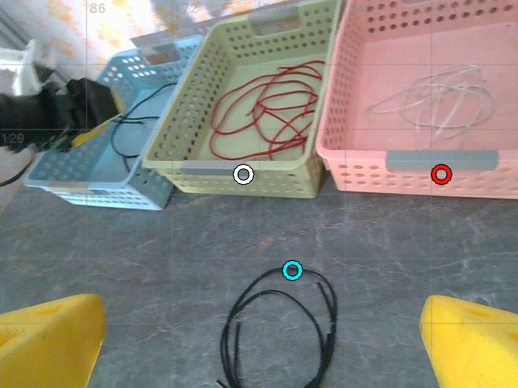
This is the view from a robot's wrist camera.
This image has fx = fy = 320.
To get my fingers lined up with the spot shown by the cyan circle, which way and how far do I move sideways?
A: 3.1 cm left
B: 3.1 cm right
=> B
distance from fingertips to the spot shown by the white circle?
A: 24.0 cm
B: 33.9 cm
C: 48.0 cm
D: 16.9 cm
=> A
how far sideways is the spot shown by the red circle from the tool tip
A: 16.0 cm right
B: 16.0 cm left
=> A
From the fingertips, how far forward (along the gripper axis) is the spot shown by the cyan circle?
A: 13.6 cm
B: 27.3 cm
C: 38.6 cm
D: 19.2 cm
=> D
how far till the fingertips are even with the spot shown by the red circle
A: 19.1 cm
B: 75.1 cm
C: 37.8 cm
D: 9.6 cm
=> A
